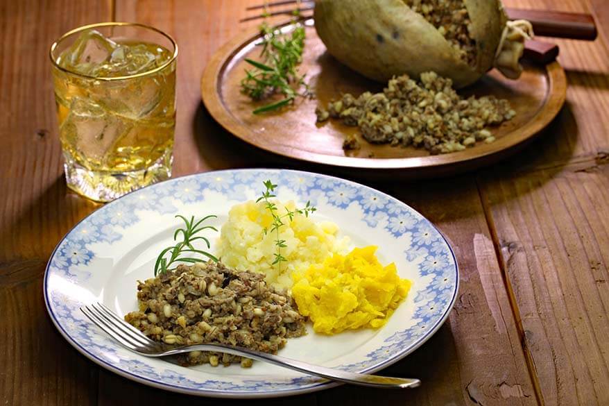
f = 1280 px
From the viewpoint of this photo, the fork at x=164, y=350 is 0.727m away.
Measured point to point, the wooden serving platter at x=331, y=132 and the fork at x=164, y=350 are 0.309m apart.
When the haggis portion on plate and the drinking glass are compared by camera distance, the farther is the drinking glass.
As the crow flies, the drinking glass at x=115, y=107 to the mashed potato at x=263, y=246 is 0.159m.
